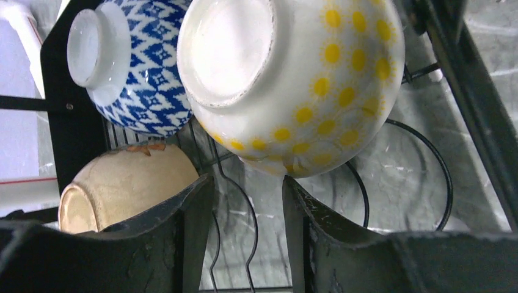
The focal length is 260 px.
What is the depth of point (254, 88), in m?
0.099
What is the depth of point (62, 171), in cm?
22.4
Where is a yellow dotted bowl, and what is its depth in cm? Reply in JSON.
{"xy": [290, 64], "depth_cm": 9.8}
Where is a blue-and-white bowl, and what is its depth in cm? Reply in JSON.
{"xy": [123, 35], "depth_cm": 16.2}
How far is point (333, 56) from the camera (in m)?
0.097
